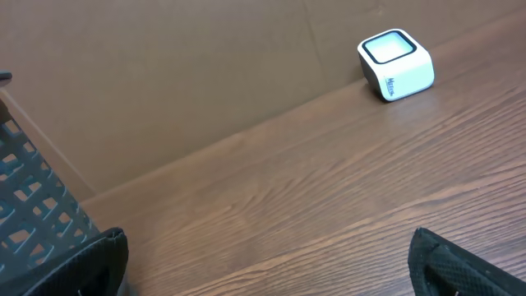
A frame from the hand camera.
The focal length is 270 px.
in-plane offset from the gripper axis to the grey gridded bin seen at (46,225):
Left: 19 cm, down: 9 cm.
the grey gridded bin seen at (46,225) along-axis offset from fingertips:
11 cm.
